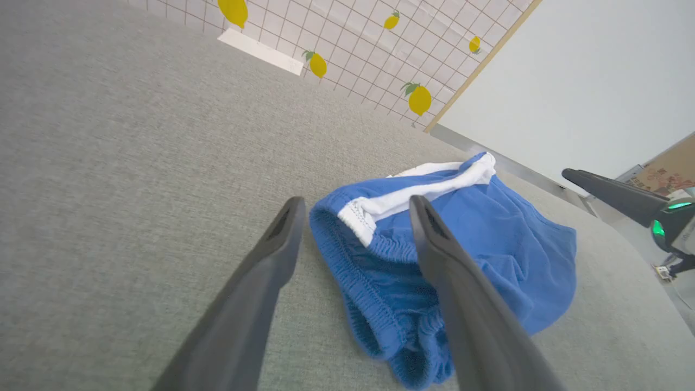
> Give me the range from the camera to the bunched elastic waistband near 347,271. Give it in inches.
5.9 in
> Please tell me the depth of the spot at pixel 595,44 as seen from the camera. Give it in inches.
32.9 in
> Which one is more distant from the lens: the spot at pixel 156,242 or the spot at pixel 561,293?
the spot at pixel 561,293
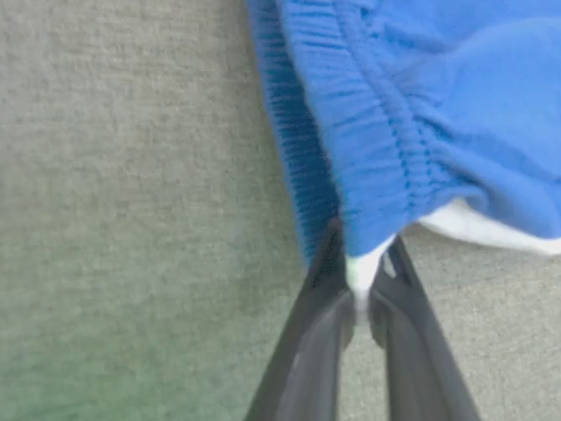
> Give me the range from the camera to the shorts near 523,77. Give it in inches.
5.6 in
> Please tell me the depth of the gathered waistband near 358,103 as seen from the camera. Give it in inches.
4.1 in
> Which one is more distant from the lens: the spot at pixel 522,85 or the spot at pixel 200,407?
the spot at pixel 522,85
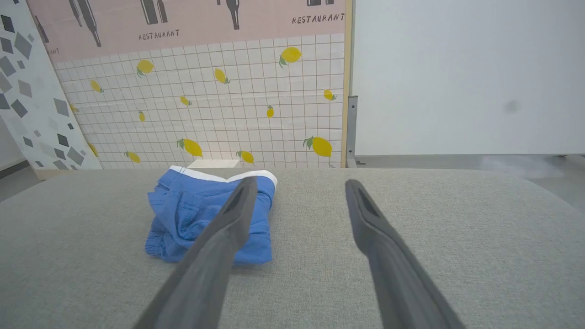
> Give me the range from the camera to the blue shorts near 192,214. Give it in inches.
9.3 in
> Please tell me the depth of the lemon-print panel near 205,114 as seen from the camera. Give it in inches.
37.7 in
> Which one is more distant from the lens: the grey padded table near 434,238 or the plain white wall near 457,77?
the plain white wall
